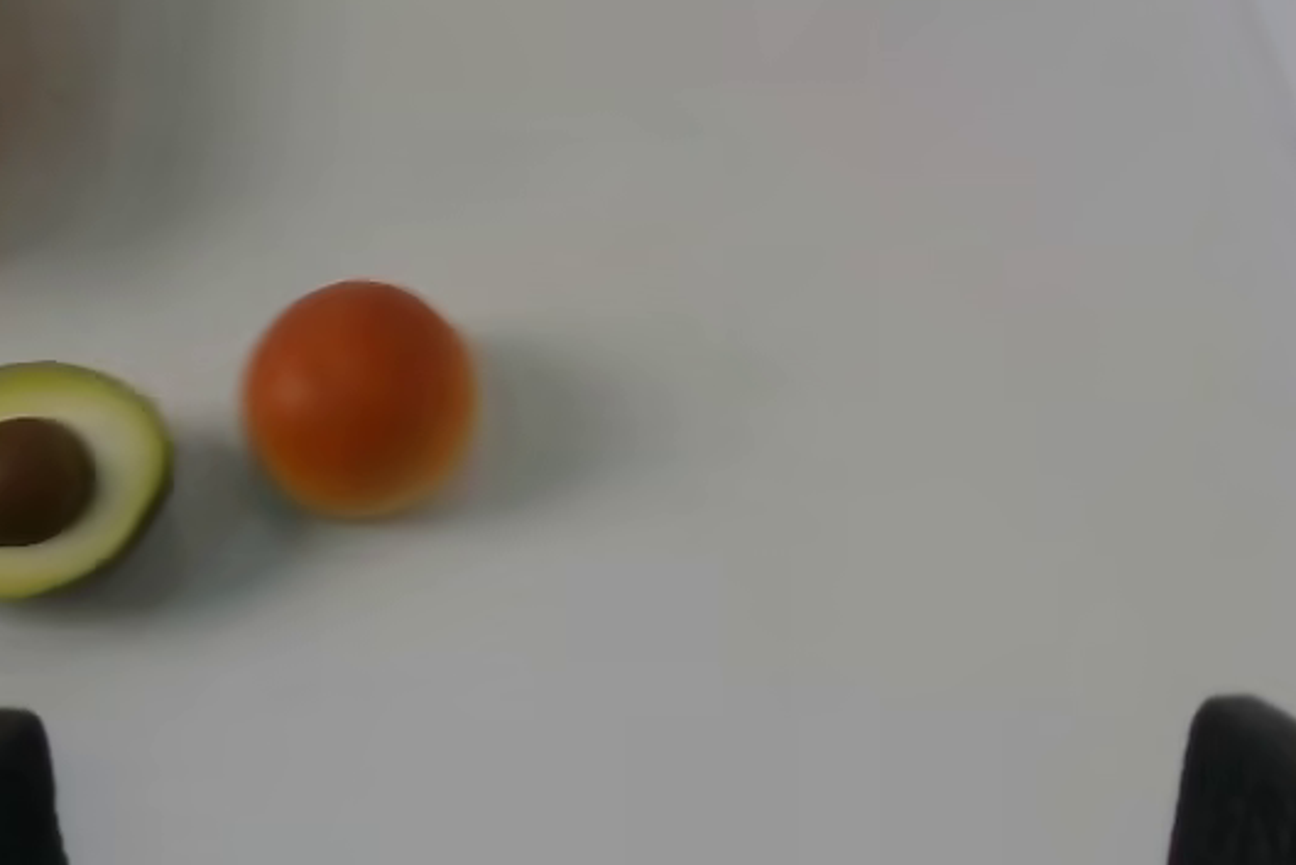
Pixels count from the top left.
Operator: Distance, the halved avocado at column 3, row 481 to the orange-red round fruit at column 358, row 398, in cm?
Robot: roughly 9.3 cm
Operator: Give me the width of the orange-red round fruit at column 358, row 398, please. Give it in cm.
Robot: 6.6 cm
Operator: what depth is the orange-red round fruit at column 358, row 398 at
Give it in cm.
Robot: Around 38.9 cm.
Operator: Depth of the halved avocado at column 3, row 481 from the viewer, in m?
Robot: Estimated at 0.382 m.
